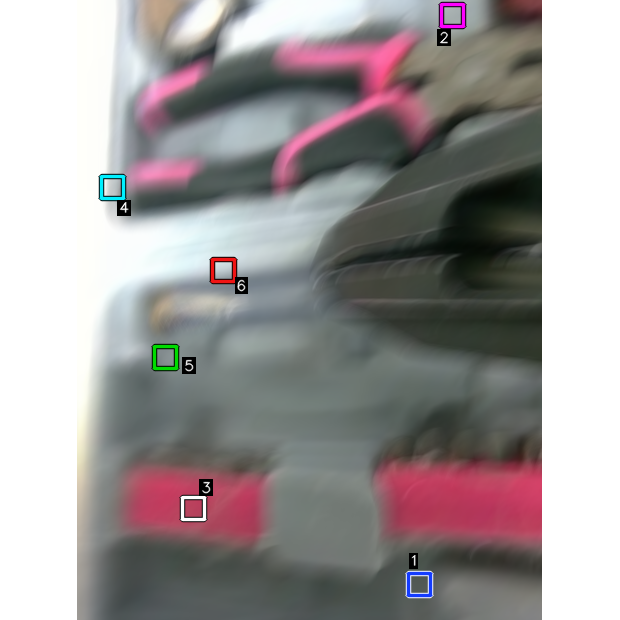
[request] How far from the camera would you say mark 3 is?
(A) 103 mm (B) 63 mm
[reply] A
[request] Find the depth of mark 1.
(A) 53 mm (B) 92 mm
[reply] B
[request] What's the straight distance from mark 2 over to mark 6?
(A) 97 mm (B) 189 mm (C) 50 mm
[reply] A
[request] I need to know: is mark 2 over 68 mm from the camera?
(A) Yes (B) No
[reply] A
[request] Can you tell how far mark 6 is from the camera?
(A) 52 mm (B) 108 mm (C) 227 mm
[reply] B
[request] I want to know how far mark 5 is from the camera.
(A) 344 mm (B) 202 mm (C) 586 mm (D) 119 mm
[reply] D
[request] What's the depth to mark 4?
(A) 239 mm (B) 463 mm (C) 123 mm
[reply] C
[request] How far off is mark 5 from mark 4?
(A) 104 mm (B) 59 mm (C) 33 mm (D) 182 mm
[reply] B
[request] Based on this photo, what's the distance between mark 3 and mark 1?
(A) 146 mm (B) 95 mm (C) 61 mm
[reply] C
